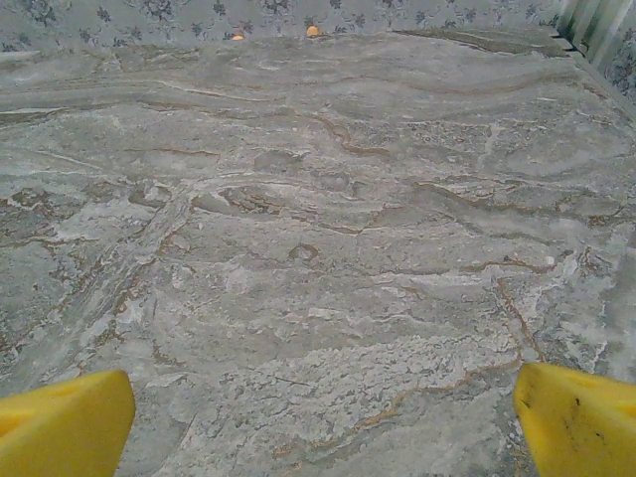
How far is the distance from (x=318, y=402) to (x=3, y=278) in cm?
17.4

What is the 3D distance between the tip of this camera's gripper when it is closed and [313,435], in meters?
0.07

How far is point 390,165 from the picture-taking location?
0.24 meters

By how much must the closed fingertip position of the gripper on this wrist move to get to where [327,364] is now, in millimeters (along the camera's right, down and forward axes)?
(2, 17, 70)

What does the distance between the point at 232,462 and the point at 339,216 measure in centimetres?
12.9

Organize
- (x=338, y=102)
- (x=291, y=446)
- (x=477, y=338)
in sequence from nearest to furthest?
(x=291, y=446) → (x=477, y=338) → (x=338, y=102)

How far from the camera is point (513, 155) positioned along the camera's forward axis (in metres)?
0.25

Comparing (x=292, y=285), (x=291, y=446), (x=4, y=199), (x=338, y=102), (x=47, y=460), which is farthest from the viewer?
(x=338, y=102)

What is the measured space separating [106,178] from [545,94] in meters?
0.32

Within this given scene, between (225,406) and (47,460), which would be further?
(225,406)

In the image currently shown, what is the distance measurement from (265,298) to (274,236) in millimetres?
39

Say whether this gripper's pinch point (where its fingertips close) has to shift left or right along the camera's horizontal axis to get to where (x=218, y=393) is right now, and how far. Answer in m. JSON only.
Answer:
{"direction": "left", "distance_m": 0.042}

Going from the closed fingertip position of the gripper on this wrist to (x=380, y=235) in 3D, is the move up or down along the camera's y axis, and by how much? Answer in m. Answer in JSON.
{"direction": "up", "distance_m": 0.038}

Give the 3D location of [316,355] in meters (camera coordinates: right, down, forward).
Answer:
(-0.001, 0.050, 0.166)

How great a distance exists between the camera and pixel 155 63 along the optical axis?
0.35 m

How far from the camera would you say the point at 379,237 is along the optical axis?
20.7 centimetres

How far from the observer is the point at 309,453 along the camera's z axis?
142 millimetres

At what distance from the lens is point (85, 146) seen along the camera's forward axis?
0.27 metres

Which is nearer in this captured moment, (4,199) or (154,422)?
(154,422)

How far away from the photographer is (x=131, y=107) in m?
0.30

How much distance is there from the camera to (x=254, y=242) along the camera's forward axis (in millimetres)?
207

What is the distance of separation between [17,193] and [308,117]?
0.19 meters

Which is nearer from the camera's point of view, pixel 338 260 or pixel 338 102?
pixel 338 260

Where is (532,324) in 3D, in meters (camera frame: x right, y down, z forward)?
(0.095, 0.038, 0.171)

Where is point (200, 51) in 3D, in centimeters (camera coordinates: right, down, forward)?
(-11.1, -17.5, 35.8)

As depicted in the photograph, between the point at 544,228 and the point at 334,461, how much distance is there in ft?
0.52

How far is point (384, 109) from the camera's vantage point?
0.935 ft
